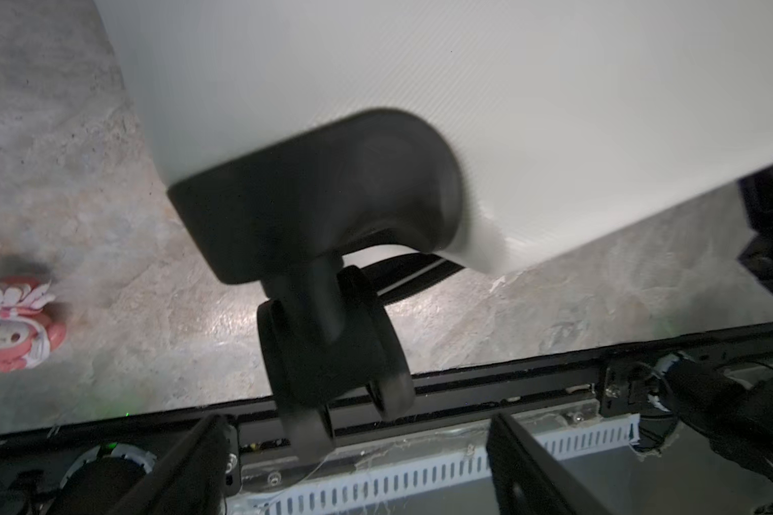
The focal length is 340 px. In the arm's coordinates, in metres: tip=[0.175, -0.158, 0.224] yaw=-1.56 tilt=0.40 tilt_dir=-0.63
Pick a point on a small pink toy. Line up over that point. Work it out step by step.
Small pink toy: pixel (5, 335)
Going straight down, the gripper lands at: (351, 398)
Offset right in the image ≈ -0.196 m
Offset up in the image ≈ -0.036 m, ignoring height (the point only appears above the landing spot because of the viewpoint)
Image right, in the arm's axes = (cos(yaw), sin(yaw)) = (cos(-1.56), sin(-1.56)) = (0.011, -1.000)
Image up, in the arm's axes = (-sin(yaw), cos(yaw)) = (1.000, 0.011)
Move = offset right × image right + offset up × image up = -0.196 × (0.011, -1.000) + (-0.036) × (1.000, 0.011) = (-0.038, 0.196) m
Goal = tip + move = (0.175, -0.158) + (-0.038, 0.196) = (0.137, 0.038) m
Distance to move = √((-0.038)² + 0.196²) = 0.200 m
Lined up to begin with (within 0.02 m)? 0.200 ≥ 0.02, so no
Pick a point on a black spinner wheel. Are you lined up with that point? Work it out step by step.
Black spinner wheel: pixel (330, 367)
Going straight down, the gripper lands at: (351, 398)
Offset right in the image ≈ -0.007 m
Offset up in the image ≈ 0.010 m
Image right, in the arm's axes = (cos(yaw), sin(yaw)) = (cos(-1.56), sin(-1.56)) = (0.011, -1.000)
Image up, in the arm's axes = (-sin(yaw), cos(yaw)) = (1.000, 0.011)
Move = offset right × image right + offset up × image up = -0.007 × (0.011, -1.000) + 0.010 × (1.000, 0.011) = (0.010, 0.007) m
Goal = tip + move = (0.175, -0.158) + (0.010, 0.007) = (0.185, -0.151) m
Distance to move = √(0.010² + 0.007²) = 0.012 m
Lined up (within 0.02 m)? 0.012 < 0.02, so yes
